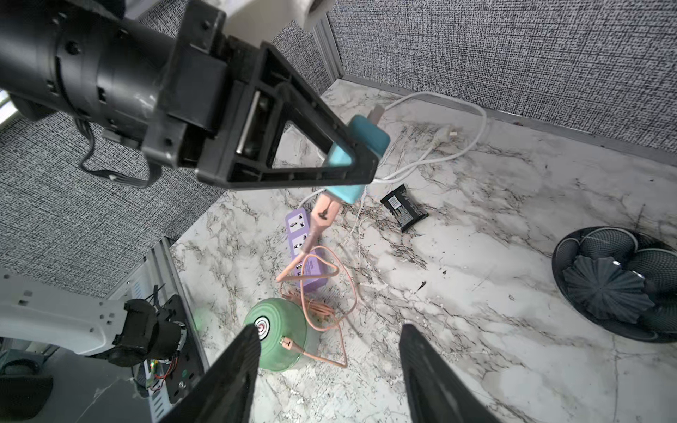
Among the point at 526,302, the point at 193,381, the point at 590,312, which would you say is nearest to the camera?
the point at 590,312

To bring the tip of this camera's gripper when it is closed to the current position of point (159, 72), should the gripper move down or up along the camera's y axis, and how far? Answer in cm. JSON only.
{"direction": "up", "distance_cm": 10.6}

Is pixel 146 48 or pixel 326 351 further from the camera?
pixel 326 351

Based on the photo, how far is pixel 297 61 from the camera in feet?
2.45

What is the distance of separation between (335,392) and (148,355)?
34.8 cm

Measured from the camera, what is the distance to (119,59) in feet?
0.34

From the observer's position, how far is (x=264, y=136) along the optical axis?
0.11 m

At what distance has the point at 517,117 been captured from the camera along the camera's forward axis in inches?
17.85

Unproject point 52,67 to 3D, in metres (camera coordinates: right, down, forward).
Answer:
(-0.117, -0.054, 0.099)

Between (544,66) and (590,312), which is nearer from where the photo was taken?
(590,312)

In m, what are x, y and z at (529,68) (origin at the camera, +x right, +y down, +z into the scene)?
(0.331, -0.210, 0.391)

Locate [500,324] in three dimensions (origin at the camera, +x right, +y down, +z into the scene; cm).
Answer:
(23.1, 15.0, 31.9)

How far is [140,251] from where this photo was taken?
69.7cm

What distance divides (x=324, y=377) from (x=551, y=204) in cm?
43.4

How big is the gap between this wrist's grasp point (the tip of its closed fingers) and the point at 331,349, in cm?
33.1

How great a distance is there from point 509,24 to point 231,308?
69.3cm

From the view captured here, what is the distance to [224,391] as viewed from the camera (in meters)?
0.07

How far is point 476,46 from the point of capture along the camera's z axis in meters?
0.43

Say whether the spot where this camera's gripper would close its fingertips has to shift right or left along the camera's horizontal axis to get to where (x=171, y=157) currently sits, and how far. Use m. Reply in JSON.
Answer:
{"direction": "left", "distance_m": 0.063}

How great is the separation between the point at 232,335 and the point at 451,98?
2.171 ft

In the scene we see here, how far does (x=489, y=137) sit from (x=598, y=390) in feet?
1.24

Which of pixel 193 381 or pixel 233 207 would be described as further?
pixel 233 207

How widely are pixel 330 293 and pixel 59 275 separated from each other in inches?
27.91

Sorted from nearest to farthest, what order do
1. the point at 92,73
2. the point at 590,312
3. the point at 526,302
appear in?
1. the point at 92,73
2. the point at 590,312
3. the point at 526,302

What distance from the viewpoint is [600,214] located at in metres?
0.34

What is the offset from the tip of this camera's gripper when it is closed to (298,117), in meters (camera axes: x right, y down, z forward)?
(-0.017, -0.093, 0.026)

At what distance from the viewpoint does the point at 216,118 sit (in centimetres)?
9.5
